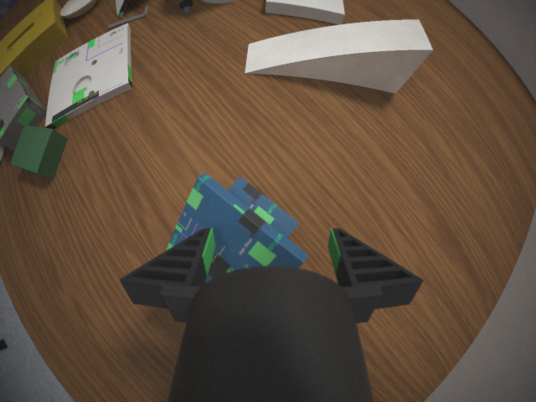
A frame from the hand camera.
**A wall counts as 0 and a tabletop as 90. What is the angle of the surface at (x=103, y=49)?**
90°.

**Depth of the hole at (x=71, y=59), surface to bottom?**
0.5cm.

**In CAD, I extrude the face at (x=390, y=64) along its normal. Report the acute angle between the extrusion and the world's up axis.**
90°.

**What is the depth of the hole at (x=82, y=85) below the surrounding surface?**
0.6cm.

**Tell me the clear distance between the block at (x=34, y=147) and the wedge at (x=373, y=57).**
22.9cm.

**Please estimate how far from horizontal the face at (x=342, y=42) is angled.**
25°.

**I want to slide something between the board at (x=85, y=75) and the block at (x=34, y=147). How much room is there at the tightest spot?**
0.7cm.

